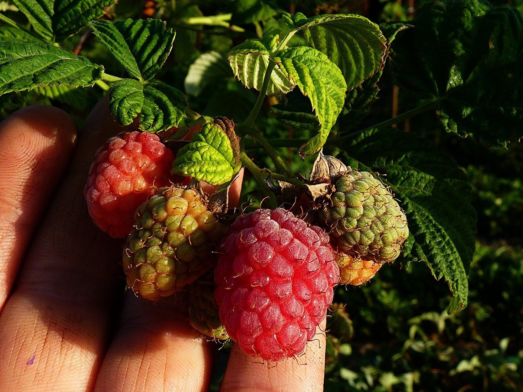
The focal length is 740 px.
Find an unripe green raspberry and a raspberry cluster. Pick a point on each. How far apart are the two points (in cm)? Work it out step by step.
Unripe green raspberry: pixel (171, 243), depth ~ 12.2 cm
Raspberry cluster: pixel (241, 254), depth ~ 11.9 cm
Gap across the image ~ 1.2 cm
Depth gap = 12.2 - 11.9 = 0.3 cm
Distance = sqrt(gap across the image**2 + depth gap**2) = sqrt(1.2**2 + 0.3**2) = 1.2 cm
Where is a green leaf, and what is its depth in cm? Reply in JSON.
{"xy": [425, 201], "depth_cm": 14.2}
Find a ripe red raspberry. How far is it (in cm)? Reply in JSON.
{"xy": [274, 282], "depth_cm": 11.8}
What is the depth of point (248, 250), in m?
0.119
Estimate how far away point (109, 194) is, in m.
0.127
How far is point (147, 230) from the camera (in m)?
0.122
